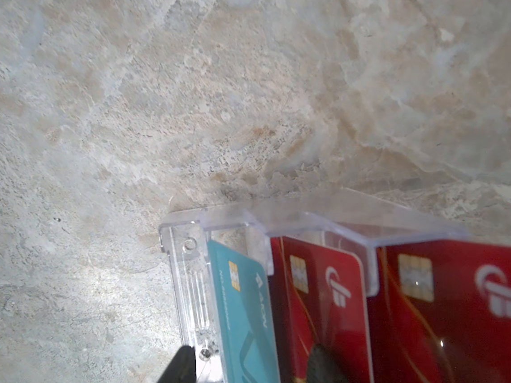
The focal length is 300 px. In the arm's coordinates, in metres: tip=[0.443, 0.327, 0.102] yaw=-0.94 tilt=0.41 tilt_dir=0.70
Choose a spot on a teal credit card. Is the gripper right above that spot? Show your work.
Teal credit card: pixel (245, 321)
Going straight down, the gripper lands at: (244, 323)
Offset right in the picture ~ 0.001 m
Offset up in the picture ~ -0.001 m
Picture right, in the arm's axes = (cos(yaw), sin(yaw)) = (cos(-0.94), sin(-0.94)) = (0.590, -0.808)
Picture up, in the arm's axes = (-sin(yaw), cos(yaw)) = (0.808, 0.590)
Move = offset right * picture right + offset up * picture up = 0.001 * (0.590, -0.808) + (-0.001) * (0.808, 0.590) = (0.000, -0.001) m
Goal = tip + move = (0.443, 0.327) + (0.000, -0.001) = (0.443, 0.326) m
Length of the move = sqrt(0.000**2 + (-0.001)**2) = 0.001 m
Lined up (within 0.02 m)? 0.001 < 0.02, so yes
